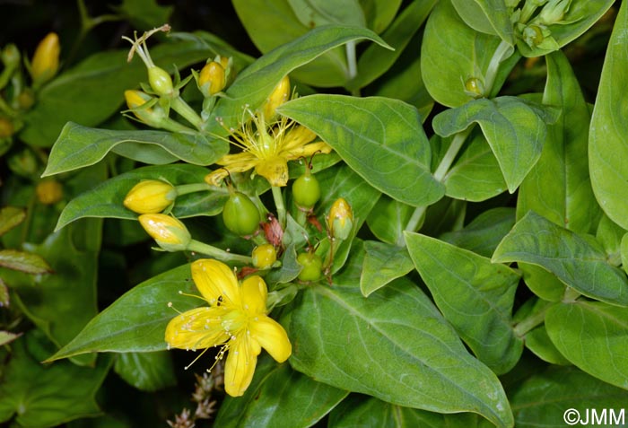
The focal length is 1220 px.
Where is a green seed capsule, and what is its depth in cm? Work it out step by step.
Pixel: (240, 214)
Edges: (231, 193), (249, 234)
Size in pixels = √((249 - 231)² + (234 - 193)²) = 45 px
Actual size ≈ 1.2 cm
Depth = focal length × actual size / size in pixels = 1220 × 1.2 / 45 = 32.5 cm
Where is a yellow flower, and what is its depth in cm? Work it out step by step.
Pixel: (230, 323)
Edges: (192, 264), (255, 364)
Size in pixels = √((255 - 192)² + (364 - 264)²) = 118 px
Actual size ≈ 3.2 cm
Depth = focal length × actual size / size in pixels = 1220 × 3.2 / 118 = 33.1 cm
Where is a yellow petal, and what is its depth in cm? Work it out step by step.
Pixel: (196, 329)
Edges: (165, 335), (220, 325)
Size in pixels = √((220 - 165)² + (335 - 325)²) = 56 px
Actual size ≈ 1.5 cm
Depth = focal length × actual size / size in pixels = 1220 × 1.5 / 56 = 32.7 cm
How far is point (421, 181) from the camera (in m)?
0.348
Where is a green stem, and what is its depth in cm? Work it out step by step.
Pixel: (217, 253)
Edges: (187, 245), (251, 262)
Size in pixels = √((251 - 187)² + (262 - 245)²) = 66 px
Actual size ≈ 1.9 cm
Depth = focal length × actual size / size in pixels = 1220 × 1.9 / 66 = 35.1 cm
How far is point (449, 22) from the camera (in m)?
0.354
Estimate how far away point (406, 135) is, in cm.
34.5
